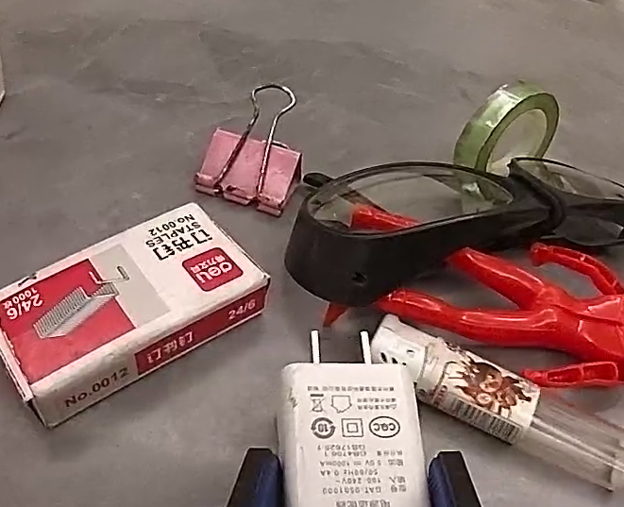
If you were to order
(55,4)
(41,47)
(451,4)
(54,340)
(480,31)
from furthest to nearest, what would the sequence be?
(451,4) → (480,31) → (55,4) → (41,47) → (54,340)

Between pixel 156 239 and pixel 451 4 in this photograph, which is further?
pixel 451 4

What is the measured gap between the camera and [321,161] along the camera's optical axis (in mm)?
218

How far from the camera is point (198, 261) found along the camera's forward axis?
0.153 m

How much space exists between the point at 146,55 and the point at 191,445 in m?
0.204

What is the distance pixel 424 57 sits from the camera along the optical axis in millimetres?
306

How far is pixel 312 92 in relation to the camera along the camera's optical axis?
0.842 feet

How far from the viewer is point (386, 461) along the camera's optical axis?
0.113m

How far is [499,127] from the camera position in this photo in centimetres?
18.7

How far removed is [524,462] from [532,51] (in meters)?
0.295

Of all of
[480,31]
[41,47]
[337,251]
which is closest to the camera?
[337,251]

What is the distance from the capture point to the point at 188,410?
138 millimetres

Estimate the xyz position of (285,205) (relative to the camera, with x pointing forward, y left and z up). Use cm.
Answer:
(19.7, 0.9, 1.6)

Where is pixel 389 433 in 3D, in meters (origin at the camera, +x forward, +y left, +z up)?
(0.117, -0.016, -0.038)

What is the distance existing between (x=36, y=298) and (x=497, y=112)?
153 millimetres

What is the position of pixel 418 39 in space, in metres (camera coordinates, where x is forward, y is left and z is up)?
(0.324, -0.061, 0.128)

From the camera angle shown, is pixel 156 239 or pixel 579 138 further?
pixel 579 138

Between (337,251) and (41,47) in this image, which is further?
(41,47)

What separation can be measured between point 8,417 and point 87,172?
9.9cm

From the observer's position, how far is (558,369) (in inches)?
5.92

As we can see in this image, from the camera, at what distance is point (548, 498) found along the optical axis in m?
0.131

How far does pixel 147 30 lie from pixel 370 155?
0.151 m

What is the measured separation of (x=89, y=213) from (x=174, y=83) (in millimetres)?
92
